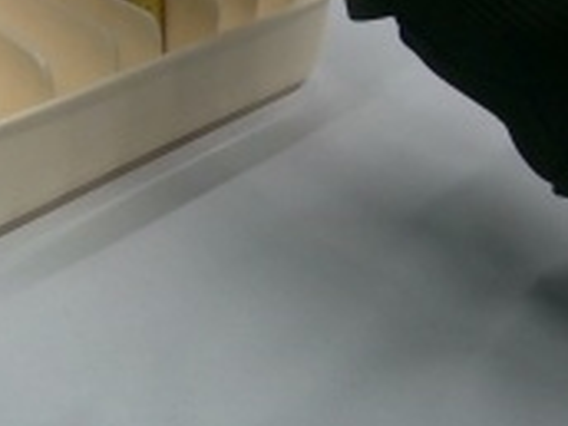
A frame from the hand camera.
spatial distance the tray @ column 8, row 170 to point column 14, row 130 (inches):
0.7
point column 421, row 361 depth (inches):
9.3
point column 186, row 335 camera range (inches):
9.2
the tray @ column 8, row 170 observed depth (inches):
9.5
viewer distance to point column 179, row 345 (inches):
9.1
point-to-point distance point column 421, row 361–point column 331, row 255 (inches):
2.1
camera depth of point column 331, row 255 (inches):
10.6
